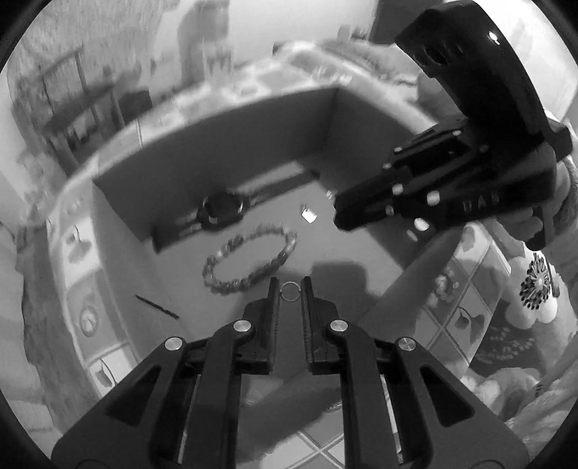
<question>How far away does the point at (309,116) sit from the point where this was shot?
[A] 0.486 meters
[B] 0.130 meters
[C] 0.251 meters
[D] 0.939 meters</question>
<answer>C</answer>
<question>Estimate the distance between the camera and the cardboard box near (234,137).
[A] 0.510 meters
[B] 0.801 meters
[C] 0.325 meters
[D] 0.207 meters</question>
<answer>D</answer>
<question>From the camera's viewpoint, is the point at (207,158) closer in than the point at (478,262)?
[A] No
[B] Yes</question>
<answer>B</answer>
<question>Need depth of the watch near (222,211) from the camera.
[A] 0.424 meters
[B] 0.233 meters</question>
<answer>B</answer>
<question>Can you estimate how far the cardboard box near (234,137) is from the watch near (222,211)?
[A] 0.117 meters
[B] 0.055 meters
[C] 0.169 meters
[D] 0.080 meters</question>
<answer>D</answer>
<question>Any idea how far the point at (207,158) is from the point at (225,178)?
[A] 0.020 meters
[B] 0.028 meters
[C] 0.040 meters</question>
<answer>C</answer>
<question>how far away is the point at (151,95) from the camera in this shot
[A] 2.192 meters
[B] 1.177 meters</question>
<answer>B</answer>
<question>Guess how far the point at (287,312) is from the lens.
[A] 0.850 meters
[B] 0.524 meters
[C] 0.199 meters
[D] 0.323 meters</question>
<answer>C</answer>
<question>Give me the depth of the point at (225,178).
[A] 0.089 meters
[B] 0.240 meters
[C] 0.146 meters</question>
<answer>B</answer>
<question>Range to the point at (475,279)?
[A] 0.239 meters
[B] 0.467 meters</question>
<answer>A</answer>
